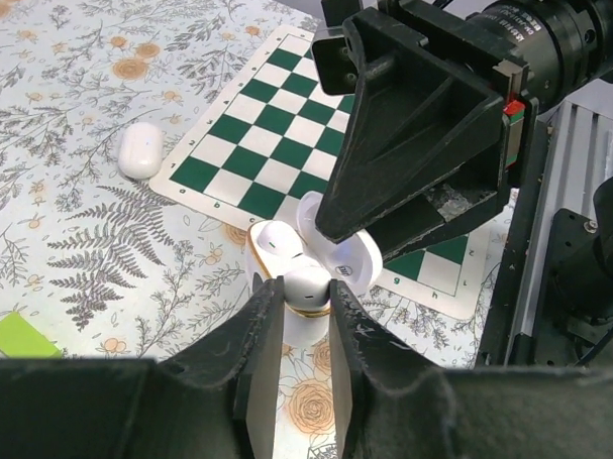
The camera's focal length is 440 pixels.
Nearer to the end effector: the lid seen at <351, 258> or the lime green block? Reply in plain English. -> Of the lid seen at <351, 258> and the lime green block, the fingertips are closer to the lid.
